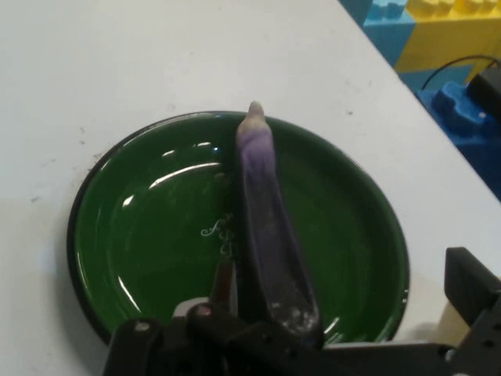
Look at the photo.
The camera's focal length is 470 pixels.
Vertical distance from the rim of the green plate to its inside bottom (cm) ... 3.0 centimeters
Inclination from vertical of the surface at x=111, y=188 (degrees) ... 36 deg
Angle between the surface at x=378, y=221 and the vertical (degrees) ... 34 deg
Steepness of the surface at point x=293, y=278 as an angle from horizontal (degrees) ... 1 deg
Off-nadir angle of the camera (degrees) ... 41 deg
